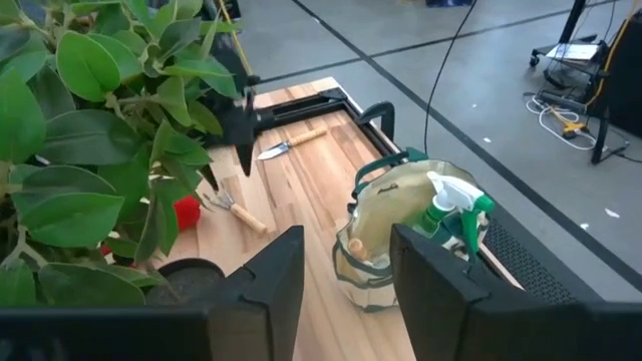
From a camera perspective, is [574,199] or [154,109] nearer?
[154,109]

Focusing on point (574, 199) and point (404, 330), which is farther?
point (574, 199)

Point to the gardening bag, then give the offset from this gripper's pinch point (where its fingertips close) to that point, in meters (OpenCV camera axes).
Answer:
(377,217), offset (0.070, 0.028, 0.329)

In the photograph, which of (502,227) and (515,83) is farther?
(515,83)

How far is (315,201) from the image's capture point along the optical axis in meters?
0.603

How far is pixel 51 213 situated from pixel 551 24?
13.934ft

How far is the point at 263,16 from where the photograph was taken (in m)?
4.245

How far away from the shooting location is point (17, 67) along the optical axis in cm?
13.8

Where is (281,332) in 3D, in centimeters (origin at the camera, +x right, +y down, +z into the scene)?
(-0.8, 3.1, 6.7)

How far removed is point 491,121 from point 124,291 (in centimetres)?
240.1

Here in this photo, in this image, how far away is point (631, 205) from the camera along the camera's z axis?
5.115ft

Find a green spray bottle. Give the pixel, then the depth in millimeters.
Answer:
(437, 215), 402 millimeters

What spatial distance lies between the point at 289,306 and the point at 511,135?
2.325 m

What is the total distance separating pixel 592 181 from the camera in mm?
1694

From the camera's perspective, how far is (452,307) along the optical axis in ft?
0.218

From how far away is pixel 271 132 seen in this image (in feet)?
2.545

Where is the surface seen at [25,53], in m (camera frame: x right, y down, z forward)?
(-0.135, -0.060, 0.149)

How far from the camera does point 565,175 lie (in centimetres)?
173.4

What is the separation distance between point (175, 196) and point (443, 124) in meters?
2.208
